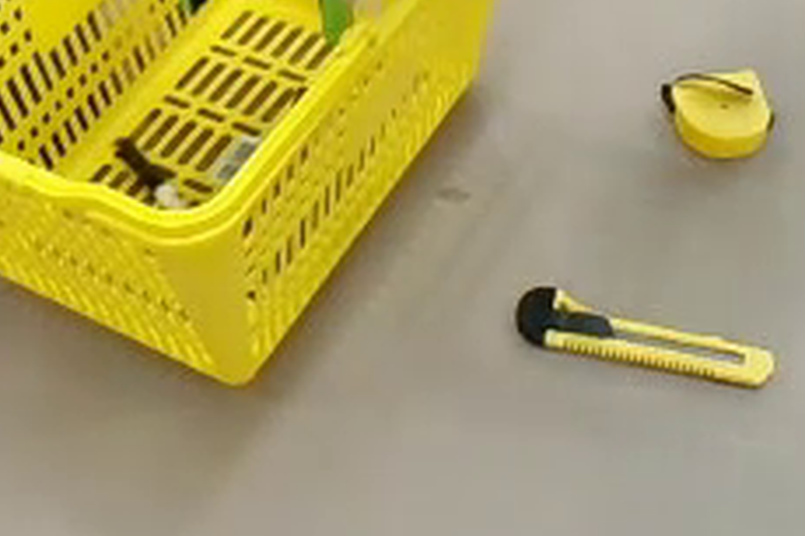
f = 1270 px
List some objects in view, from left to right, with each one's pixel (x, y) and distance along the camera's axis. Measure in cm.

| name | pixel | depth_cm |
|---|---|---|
| yellow utility knife | [547, 317] | 69.9 |
| yellow tape measure | [729, 113] | 77.0 |

